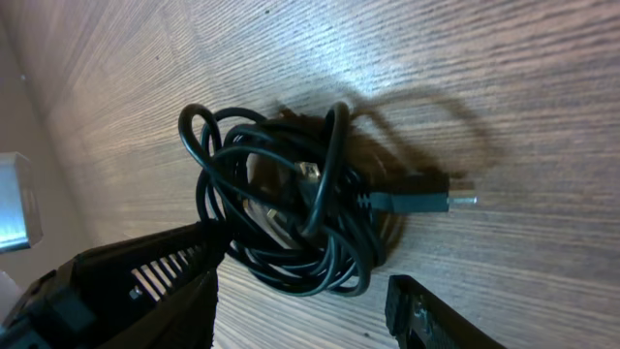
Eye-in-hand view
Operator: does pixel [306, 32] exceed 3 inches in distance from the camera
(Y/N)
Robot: Y
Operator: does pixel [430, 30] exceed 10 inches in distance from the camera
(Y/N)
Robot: N
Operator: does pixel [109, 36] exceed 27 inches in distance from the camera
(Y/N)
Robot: N
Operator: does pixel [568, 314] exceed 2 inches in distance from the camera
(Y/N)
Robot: Y
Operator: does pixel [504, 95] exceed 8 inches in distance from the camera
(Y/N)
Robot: N
